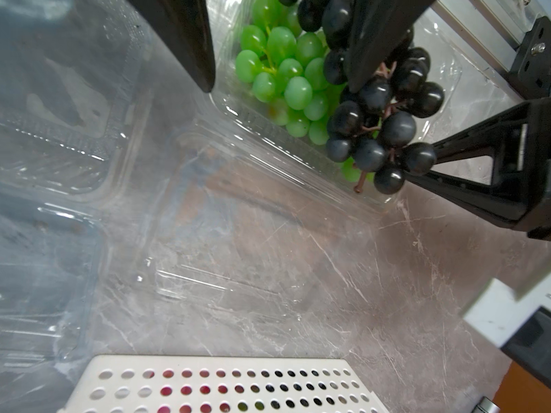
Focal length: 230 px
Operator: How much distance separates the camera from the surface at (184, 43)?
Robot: 7.1 centimeters
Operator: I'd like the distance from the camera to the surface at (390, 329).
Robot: 31.1 centimeters
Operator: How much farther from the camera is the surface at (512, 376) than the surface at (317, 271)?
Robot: 20.5 centimeters
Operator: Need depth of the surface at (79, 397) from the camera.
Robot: 16.0 centimeters
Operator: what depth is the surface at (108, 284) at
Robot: 19.1 centimeters
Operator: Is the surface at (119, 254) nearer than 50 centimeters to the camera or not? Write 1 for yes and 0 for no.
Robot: 1
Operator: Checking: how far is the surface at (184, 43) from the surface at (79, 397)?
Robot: 21.9 centimeters
